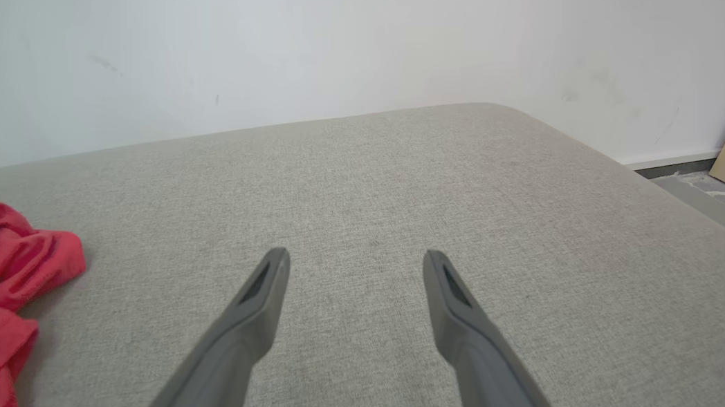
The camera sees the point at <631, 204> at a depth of 264 mm.
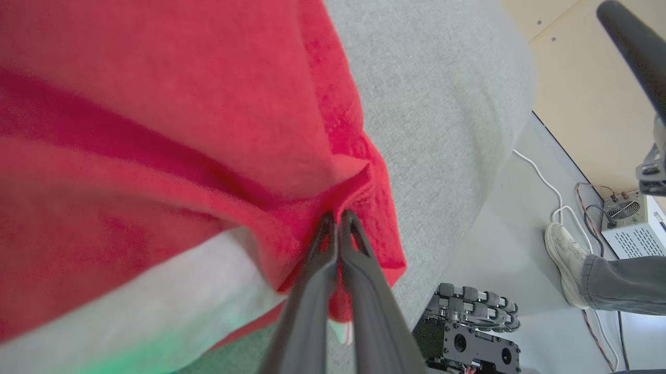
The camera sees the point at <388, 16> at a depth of 210 mm.
